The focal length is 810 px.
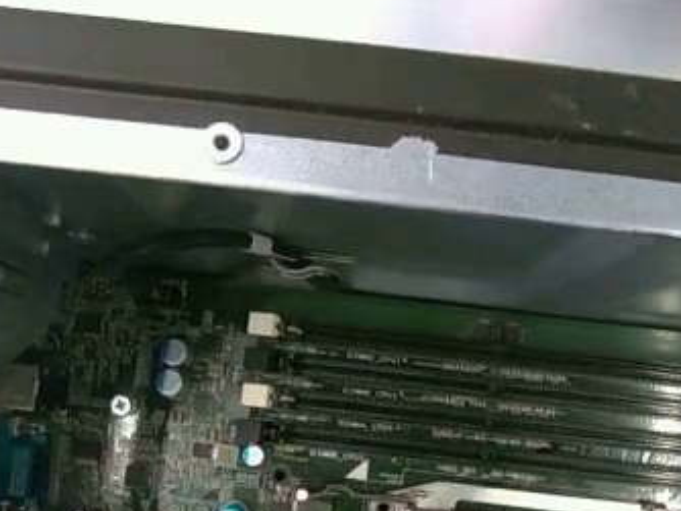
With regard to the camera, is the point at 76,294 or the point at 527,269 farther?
the point at 76,294

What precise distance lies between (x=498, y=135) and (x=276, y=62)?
1.09 inches

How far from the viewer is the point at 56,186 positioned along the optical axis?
163 millimetres

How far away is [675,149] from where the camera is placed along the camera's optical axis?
0.097 meters

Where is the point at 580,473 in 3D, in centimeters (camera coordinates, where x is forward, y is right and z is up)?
(23.4, 7.1, -6.5)

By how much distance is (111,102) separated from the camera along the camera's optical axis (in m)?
0.100

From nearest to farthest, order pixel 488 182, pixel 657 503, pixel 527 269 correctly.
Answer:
pixel 488 182 < pixel 527 269 < pixel 657 503

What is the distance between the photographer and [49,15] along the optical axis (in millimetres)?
101

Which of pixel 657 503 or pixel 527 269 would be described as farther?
pixel 657 503

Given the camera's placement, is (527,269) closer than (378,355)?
Yes

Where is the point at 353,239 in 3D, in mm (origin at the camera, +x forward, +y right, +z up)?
(187, 3, 3)

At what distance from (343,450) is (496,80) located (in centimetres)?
16.0

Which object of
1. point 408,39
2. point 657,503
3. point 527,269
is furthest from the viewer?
point 408,39

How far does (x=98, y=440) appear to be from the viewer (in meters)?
0.238

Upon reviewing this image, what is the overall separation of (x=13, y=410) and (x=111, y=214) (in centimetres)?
9.0

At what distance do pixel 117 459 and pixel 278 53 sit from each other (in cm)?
17.2

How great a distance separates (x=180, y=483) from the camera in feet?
0.773

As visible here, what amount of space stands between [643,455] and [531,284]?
0.074 m

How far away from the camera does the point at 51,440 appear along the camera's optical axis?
0.238 m

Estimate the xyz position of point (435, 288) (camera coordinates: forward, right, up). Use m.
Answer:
(0.224, 0.026, -0.009)

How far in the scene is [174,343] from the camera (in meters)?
0.236

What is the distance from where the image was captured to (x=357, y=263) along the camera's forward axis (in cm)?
21.2

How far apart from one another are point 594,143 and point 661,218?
1.2 centimetres
